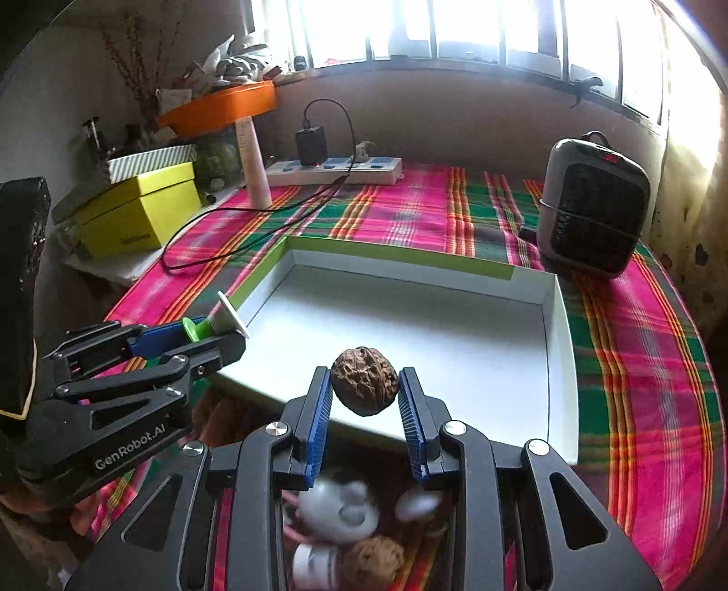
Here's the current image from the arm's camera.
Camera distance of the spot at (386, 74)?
429mm
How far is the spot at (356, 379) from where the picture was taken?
108mm
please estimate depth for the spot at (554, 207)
206mm
